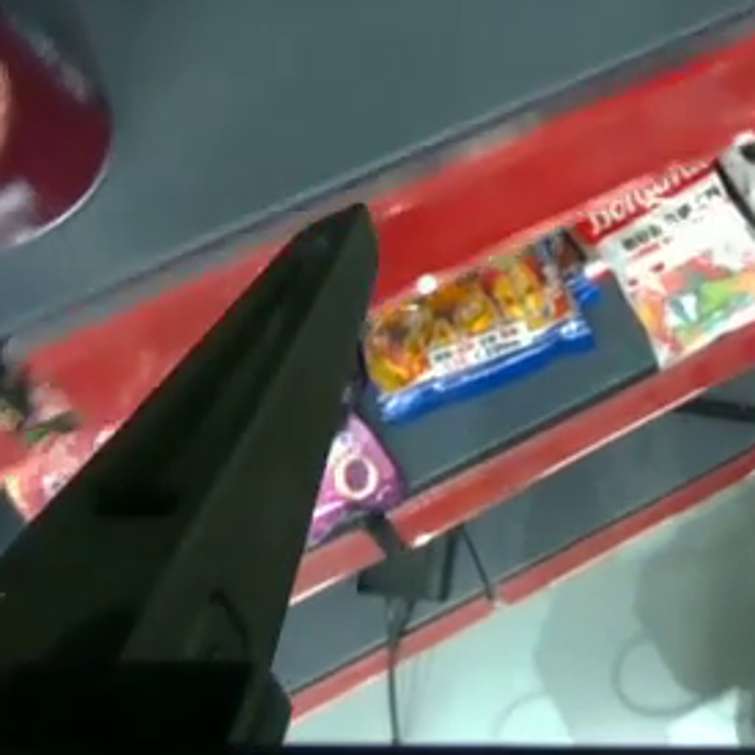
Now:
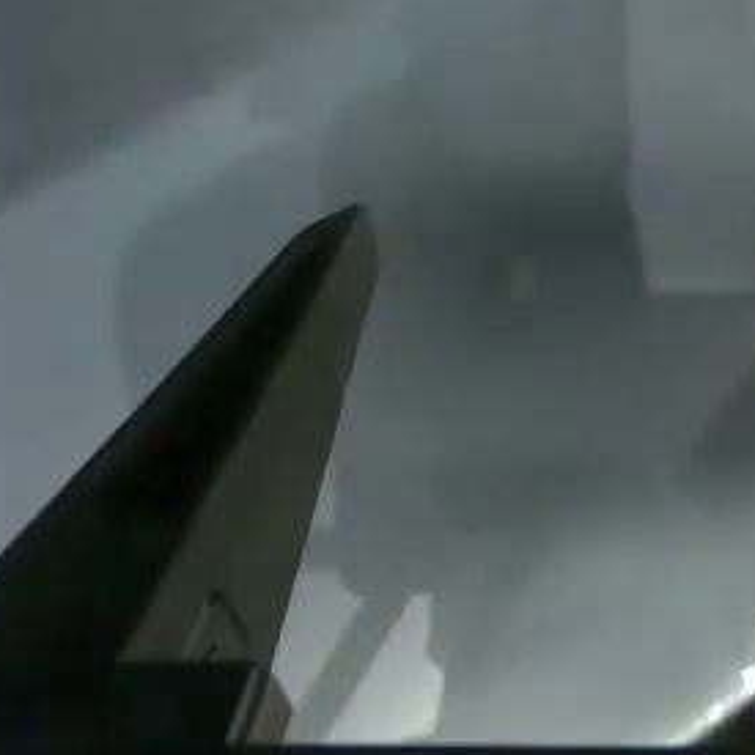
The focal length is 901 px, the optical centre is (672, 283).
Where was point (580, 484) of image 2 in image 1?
out of view
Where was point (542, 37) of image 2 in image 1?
out of view
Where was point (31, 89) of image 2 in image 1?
out of view
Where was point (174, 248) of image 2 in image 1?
out of view
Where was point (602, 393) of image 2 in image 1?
out of view
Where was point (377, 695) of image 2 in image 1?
out of view
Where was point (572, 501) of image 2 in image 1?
out of view
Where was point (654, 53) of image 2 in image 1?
out of view
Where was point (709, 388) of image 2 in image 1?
out of view
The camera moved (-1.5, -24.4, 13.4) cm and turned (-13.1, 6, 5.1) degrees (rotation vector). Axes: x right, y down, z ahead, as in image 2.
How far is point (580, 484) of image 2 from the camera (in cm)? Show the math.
Match in image 1: out of view, so can't triangulate
Depth: about 15.4 cm
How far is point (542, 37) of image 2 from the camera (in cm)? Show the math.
Match in image 1: out of view, so can't triangulate
Depth: about 16.8 cm
